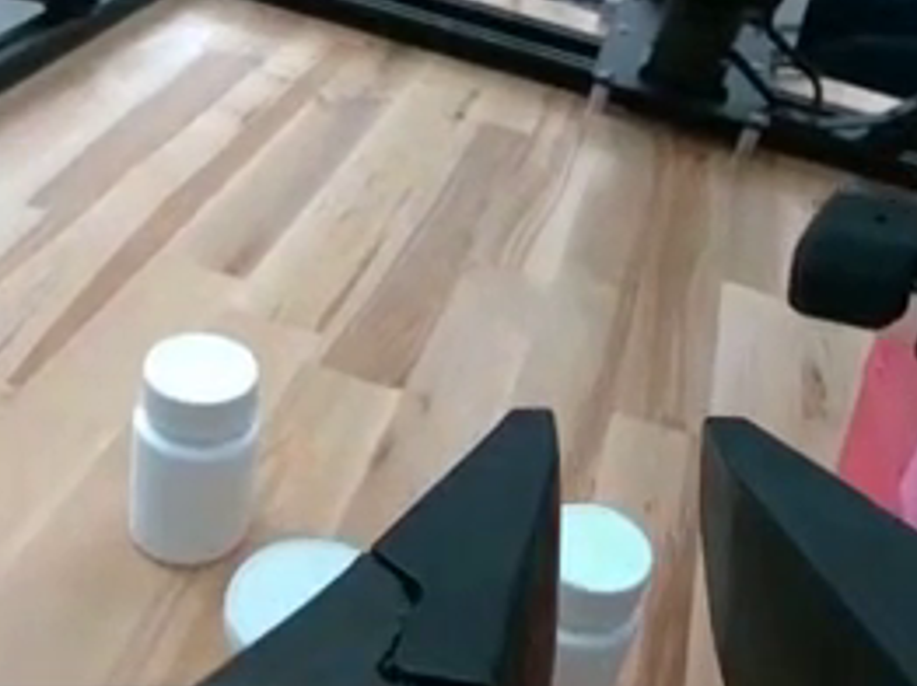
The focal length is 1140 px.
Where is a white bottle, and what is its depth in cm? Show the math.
Position in the image: (194, 467)
Endpoints: (194, 334), (194, 565)
Size in pixels = 565 - 334 = 231 px
Actual size ≈ 7.9 cm
Distance = focal length * actual size / size in pixels = 1140 * 7.9 / 231 = 39.0 cm
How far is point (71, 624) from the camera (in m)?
0.350
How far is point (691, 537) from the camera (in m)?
0.447
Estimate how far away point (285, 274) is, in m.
0.534
